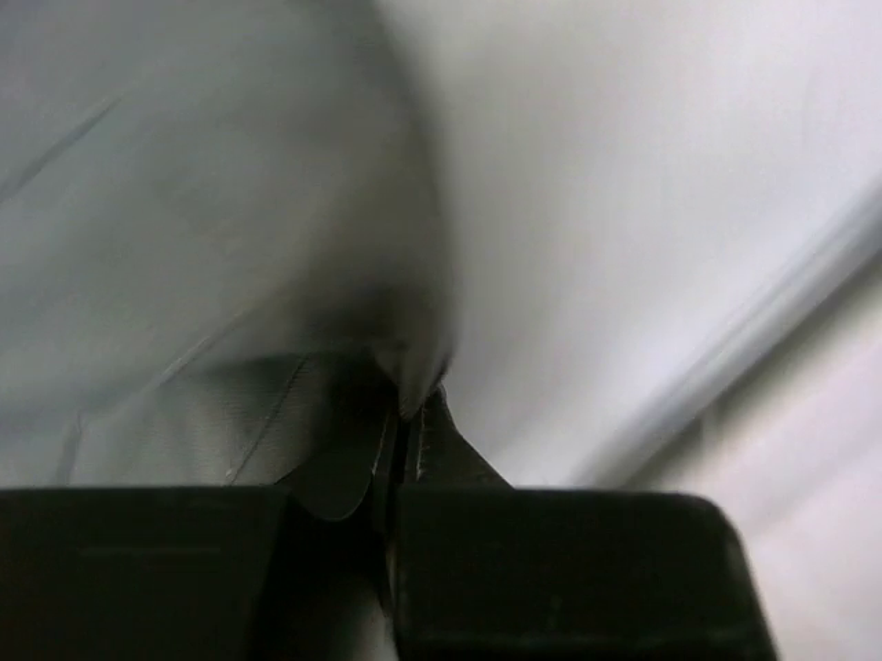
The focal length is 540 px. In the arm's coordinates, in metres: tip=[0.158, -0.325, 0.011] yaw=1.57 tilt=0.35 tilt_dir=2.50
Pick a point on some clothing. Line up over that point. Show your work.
Clothing: at (208, 207)
Spot straight below the gripper: (411, 396)
Offset right in the image: about -0.040 m
Offset up in the image: about 0.059 m
Image right, in the arm's axes = (cos(yaw), sin(yaw)) = (cos(1.57), sin(1.57)) = (0.001, 1.000)
Image up, in the arm's axes = (-sin(yaw), cos(yaw)) = (-1.000, 0.001)
Move = offset right * image right + offset up * image up = -0.040 * (0.001, 1.000) + 0.059 * (-1.000, 0.001) = (-0.059, -0.040) m
New position = tip + move = (0.158, -0.325) + (-0.059, -0.040) = (0.099, -0.365) m
Distance to move = sqrt((-0.059)^2 + (-0.040)^2) = 0.071 m
Lined up already (within 0.02 m)? 0.071 >= 0.02, so no
